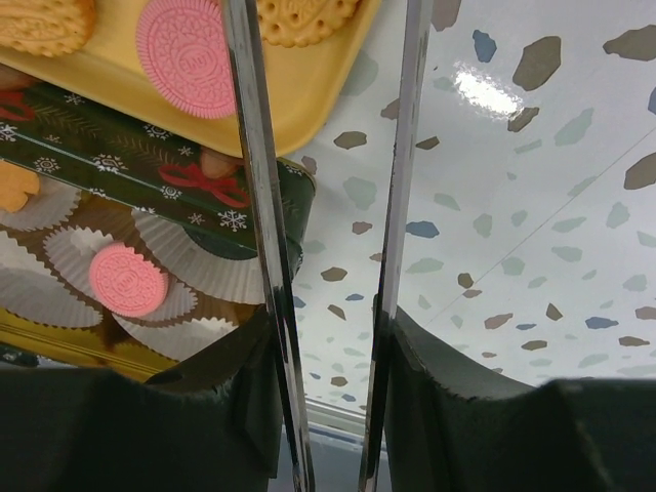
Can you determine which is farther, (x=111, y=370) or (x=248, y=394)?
(x=248, y=394)

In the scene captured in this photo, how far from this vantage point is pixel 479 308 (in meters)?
0.245

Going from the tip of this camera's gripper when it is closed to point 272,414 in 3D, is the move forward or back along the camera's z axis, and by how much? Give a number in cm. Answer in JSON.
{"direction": "back", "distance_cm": 4.3}

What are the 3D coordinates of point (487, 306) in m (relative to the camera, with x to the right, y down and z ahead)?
(0.092, 0.033, 0.244)

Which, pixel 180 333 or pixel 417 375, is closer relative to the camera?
pixel 417 375

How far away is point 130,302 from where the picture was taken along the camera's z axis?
0.756 feet

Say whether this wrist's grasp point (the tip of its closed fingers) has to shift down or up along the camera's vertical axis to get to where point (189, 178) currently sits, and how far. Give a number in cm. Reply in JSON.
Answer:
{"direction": "up", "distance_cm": 4.6}

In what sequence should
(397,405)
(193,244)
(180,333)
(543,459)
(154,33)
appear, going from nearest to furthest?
(543,459), (397,405), (154,33), (193,244), (180,333)

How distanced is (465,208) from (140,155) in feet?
0.466

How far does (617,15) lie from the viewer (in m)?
0.128

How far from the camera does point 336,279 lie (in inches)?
9.52

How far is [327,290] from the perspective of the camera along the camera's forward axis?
9.87 inches

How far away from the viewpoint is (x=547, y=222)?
19.2 cm

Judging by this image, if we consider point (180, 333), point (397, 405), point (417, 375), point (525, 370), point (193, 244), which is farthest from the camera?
point (525, 370)

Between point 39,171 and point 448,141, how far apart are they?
15.0 cm

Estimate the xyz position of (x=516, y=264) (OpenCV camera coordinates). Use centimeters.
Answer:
(9.6, 0.7, 21.5)

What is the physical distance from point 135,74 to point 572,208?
0.196m

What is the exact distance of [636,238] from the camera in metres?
0.192

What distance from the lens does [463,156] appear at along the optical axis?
17.1 cm

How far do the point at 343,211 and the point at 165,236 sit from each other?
0.088 m

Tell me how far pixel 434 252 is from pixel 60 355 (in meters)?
0.235

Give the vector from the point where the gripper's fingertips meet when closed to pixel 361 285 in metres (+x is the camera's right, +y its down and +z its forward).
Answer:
(0.017, 0.002, 0.094)

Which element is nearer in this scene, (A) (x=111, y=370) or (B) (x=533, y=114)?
(A) (x=111, y=370)

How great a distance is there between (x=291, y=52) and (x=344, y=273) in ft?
0.415

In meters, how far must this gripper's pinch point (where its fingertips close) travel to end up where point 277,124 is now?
0.075

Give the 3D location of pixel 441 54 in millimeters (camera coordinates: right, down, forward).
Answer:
(37, -70, 142)

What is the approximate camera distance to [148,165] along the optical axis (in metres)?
0.150
